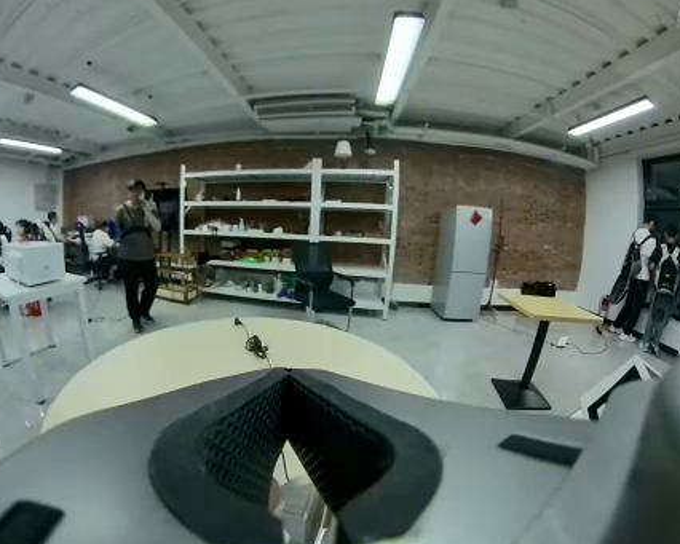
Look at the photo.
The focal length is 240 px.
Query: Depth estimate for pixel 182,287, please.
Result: ~2.90m
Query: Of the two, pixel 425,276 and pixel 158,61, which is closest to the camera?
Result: pixel 158,61
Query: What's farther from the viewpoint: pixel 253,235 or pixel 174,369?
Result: pixel 253,235
